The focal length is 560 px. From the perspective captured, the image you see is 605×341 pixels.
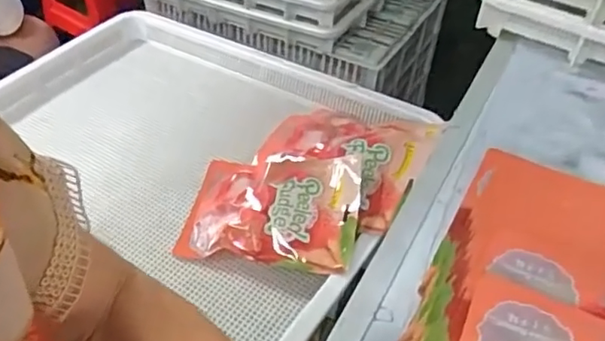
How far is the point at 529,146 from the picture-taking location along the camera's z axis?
0.678m

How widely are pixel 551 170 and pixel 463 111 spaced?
0.141 metres

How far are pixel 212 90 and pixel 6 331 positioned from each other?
0.760 meters

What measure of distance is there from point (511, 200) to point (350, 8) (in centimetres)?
77.0

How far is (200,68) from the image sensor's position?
97.7 centimetres

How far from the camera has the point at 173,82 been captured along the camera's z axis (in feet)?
3.242

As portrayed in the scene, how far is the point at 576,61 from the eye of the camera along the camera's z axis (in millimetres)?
805

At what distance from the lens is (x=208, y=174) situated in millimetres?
758

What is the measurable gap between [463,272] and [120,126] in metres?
0.692

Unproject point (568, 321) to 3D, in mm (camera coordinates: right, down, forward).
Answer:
(208, 119, 471)

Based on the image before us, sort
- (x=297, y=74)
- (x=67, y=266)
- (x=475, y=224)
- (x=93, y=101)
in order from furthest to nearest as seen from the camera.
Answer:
(x=93, y=101) > (x=297, y=74) > (x=475, y=224) > (x=67, y=266)

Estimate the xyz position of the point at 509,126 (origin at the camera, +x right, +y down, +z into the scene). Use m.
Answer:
(0.245, -0.053, 0.708)

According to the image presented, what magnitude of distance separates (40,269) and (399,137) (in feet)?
1.796

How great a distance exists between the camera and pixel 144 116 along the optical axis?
98.6cm

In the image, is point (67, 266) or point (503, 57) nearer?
point (67, 266)

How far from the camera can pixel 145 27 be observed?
3.312 ft

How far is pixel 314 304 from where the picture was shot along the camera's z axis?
1.939ft

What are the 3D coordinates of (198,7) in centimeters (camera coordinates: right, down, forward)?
(-25.2, -39.0, 132.7)

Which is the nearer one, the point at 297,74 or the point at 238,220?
the point at 238,220

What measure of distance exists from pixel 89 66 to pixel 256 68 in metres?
0.295

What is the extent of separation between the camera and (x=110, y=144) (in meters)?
0.966

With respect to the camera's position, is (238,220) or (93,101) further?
(93,101)

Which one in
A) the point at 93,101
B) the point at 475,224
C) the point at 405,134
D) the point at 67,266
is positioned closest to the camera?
the point at 67,266
